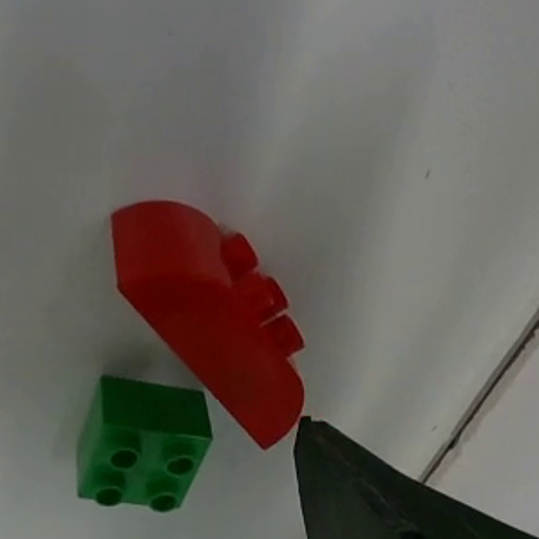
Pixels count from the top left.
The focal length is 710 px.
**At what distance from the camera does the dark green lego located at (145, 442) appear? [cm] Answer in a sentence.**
I'd estimate 19 cm.

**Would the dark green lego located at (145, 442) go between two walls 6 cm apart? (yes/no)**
Yes

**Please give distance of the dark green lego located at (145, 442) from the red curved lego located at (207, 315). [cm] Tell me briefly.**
Best guess: 5 cm.

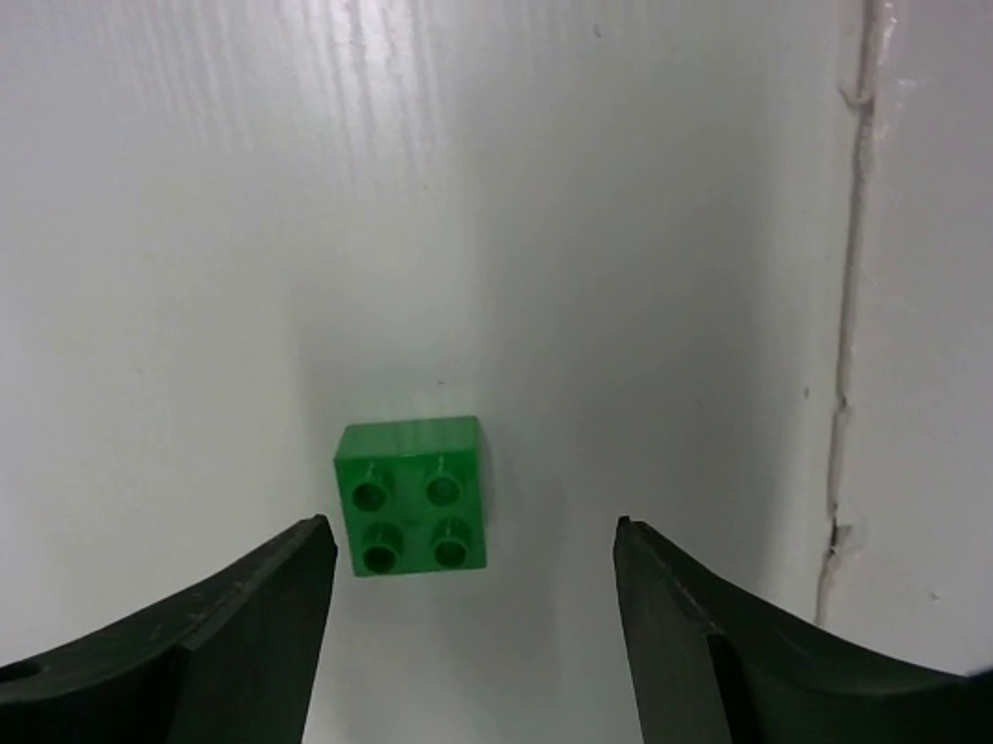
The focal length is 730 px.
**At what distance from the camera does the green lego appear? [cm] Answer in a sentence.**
I'd estimate 16 cm.

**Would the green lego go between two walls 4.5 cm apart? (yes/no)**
Yes

